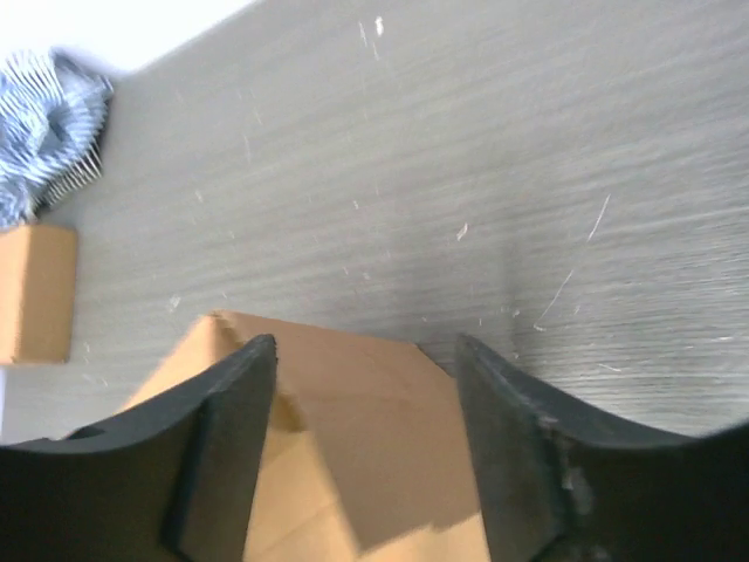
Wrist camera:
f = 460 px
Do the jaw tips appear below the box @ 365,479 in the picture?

No.

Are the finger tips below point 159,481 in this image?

No.

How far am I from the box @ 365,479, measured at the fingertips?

0.062 m.

